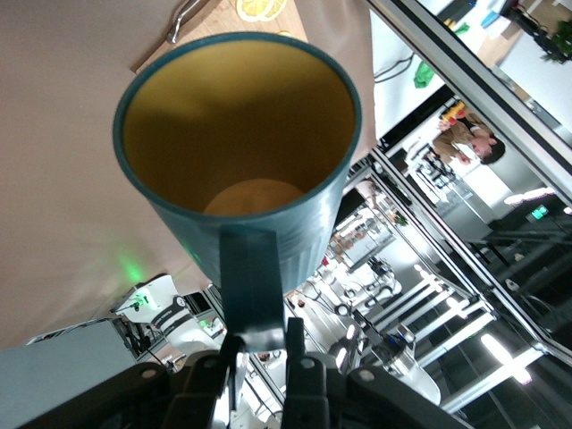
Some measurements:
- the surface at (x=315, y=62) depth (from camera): 12 centimeters.
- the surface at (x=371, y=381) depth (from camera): 11 centimeters.
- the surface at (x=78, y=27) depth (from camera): 37 centimeters.
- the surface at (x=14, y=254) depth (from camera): 60 centimeters.
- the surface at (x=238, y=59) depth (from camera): 12 centimeters.
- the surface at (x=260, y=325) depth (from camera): 10 centimeters.
